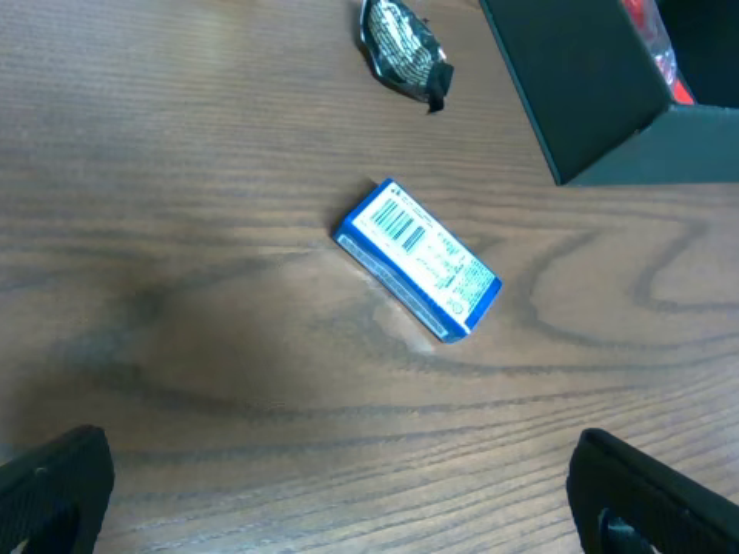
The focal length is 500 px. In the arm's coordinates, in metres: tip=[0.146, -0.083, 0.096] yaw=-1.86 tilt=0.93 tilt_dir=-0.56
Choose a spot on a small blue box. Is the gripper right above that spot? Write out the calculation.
Small blue box: at (396, 239)
Where the gripper would land: (232, 478)
Gap right in the image ≈ 0.060 m
Gap up in the image ≈ 0.102 m
Image right, in the arm's axes = (cos(yaw), sin(yaw)) = (cos(-1.86), sin(-1.86)) = (-0.285, -0.958)
Image up, in the arm's axes = (-sin(yaw), cos(yaw)) = (0.958, -0.285)
Move = gap right · image right + gap up · image up = 0.060 · (-0.285, -0.958) + 0.102 · (0.958, -0.285) = (0.081, -0.087) m
Target = tip + move = (0.146, -0.083) + (0.081, -0.087) = (0.227, -0.170) m
Distance to move = √(0.081² + (-0.087)²) = 0.119 m
Lined up (within 0.02 m)? 0.119 ≥ 0.02, so no
